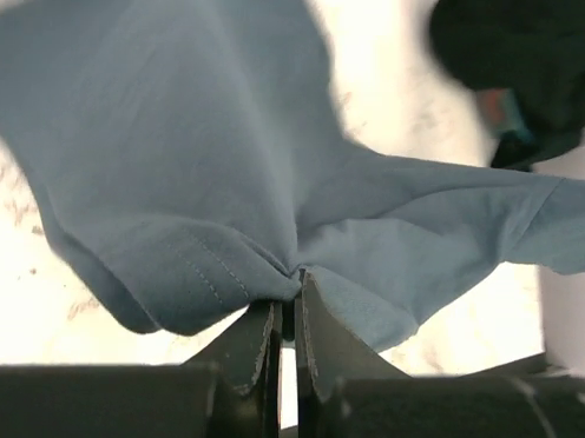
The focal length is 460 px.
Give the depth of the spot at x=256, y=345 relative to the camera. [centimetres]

8.7

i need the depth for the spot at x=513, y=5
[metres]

0.605

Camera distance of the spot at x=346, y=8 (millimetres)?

601

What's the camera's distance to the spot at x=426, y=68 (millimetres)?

678

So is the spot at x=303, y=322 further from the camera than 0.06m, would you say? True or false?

true

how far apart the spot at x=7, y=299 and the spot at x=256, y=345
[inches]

14.2

